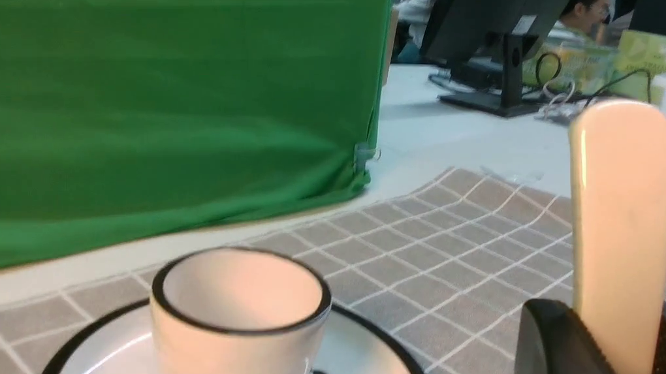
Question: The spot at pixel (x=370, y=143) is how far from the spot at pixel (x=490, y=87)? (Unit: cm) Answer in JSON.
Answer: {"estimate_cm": 94.6}

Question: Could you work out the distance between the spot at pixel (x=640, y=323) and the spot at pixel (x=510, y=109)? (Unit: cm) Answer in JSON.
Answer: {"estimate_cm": 122.2}

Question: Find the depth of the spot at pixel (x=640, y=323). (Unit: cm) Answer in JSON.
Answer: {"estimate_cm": 10.1}

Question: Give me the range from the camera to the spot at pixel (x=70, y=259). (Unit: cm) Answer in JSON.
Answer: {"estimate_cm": 42.3}

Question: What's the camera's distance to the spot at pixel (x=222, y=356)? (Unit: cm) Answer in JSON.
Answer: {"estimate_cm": 22.7}

